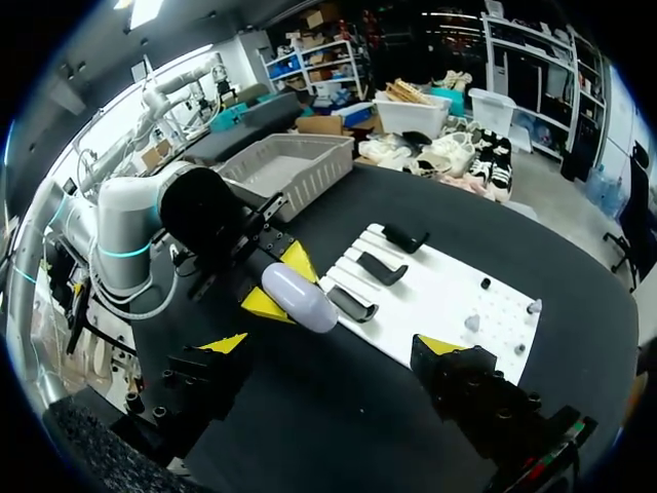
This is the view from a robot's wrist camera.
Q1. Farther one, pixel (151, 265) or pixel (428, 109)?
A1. pixel (428, 109)

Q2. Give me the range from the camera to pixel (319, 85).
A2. 279.8 centimetres

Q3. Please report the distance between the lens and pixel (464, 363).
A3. 6.4 centimetres

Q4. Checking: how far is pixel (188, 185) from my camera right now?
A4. 14.1 centimetres

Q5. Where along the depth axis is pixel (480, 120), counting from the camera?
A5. 86.5 centimetres

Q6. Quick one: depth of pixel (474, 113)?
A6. 85.7 centimetres

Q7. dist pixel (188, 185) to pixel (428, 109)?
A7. 114.0 centimetres

